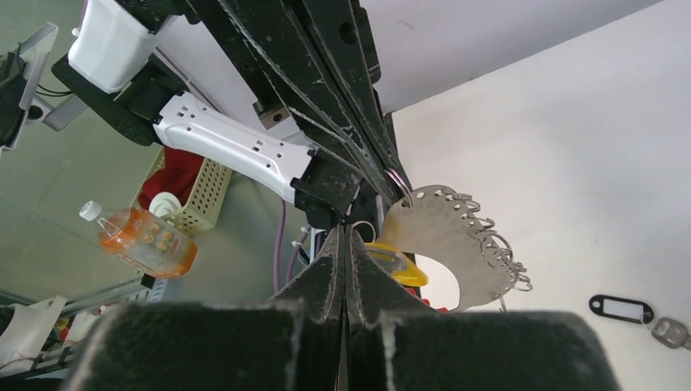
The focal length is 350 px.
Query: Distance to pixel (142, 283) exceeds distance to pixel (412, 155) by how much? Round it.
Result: 11 centimetres.
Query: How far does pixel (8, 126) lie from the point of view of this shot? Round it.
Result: 43 centimetres.
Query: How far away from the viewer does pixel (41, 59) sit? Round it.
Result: 46 centimetres.
